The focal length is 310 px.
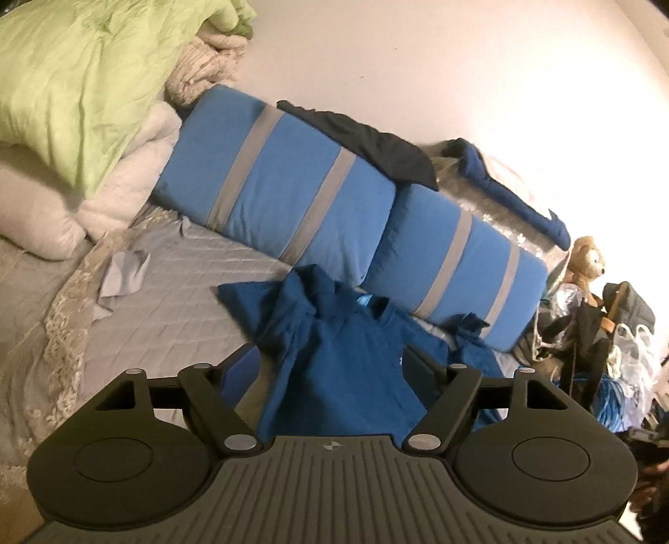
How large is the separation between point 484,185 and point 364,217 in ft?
1.183

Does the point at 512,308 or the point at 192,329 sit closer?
the point at 192,329

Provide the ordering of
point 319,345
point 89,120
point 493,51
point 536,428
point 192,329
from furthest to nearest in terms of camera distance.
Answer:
point 493,51 > point 319,345 > point 192,329 > point 89,120 > point 536,428

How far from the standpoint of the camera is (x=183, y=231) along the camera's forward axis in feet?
1.957

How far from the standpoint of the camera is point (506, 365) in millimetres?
770

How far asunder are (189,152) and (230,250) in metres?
0.234

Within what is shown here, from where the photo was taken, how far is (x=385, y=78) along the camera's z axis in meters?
0.829

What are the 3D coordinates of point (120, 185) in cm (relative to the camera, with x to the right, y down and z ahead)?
(-36.9, -16.2, 42.6)

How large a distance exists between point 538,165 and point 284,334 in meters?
1.094

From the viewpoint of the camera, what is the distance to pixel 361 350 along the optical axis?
21.56 inches

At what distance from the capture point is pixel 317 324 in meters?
0.546

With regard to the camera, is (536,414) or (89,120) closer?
(536,414)

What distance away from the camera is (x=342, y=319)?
1.977ft

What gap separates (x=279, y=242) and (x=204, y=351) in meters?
0.346

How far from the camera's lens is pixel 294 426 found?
33.2 cm

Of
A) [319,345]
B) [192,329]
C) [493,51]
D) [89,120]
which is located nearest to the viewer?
[89,120]

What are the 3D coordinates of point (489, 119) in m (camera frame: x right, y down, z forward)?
(0.544, -0.547, 0.861)

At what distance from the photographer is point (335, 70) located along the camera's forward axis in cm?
82.3

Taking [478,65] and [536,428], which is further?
[478,65]

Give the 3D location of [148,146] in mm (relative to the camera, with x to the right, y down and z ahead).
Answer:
(-349, -250, 470)

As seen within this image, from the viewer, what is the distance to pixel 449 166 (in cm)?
79.7

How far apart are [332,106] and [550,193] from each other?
895 millimetres

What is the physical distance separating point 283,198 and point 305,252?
13.1 centimetres
